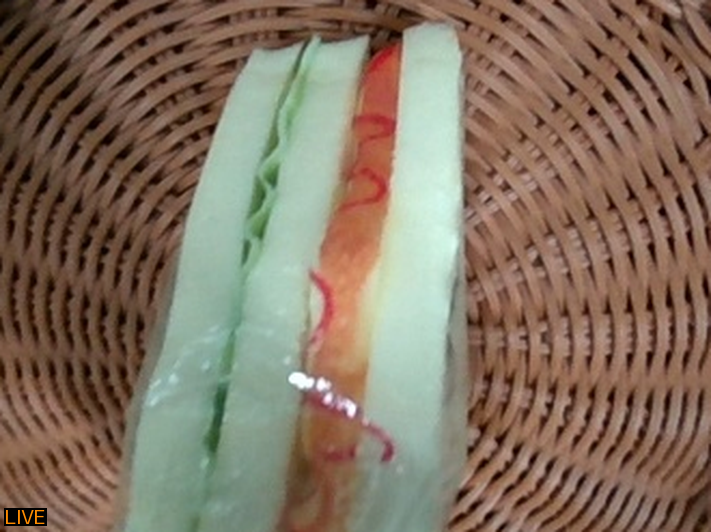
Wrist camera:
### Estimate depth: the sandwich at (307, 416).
5.2 in

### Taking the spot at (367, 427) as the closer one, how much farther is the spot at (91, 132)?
2.8 in

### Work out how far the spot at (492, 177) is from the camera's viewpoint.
7.7 in

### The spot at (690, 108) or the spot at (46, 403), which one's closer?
the spot at (690, 108)

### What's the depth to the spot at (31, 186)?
8.1 in

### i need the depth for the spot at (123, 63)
7.8 in

